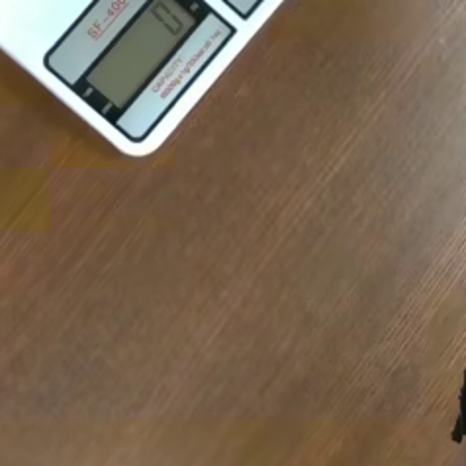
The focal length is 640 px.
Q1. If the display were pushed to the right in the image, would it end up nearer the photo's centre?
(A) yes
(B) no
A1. A

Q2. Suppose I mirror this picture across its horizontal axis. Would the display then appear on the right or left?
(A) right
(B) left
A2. B

